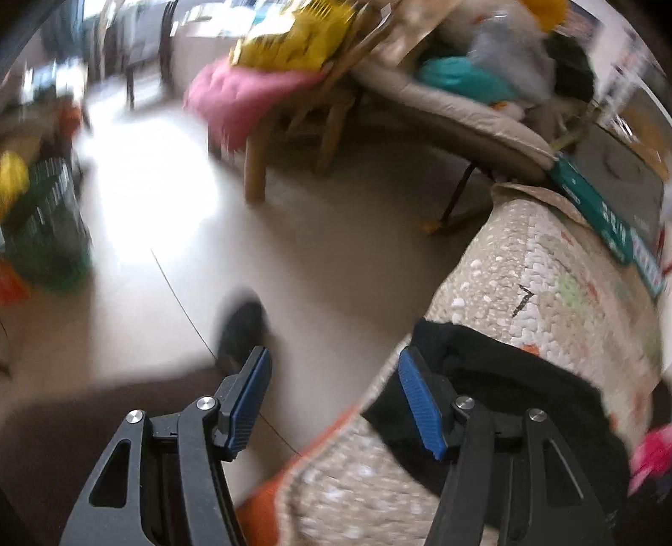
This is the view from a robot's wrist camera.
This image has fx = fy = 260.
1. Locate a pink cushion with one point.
(x=244, y=99)
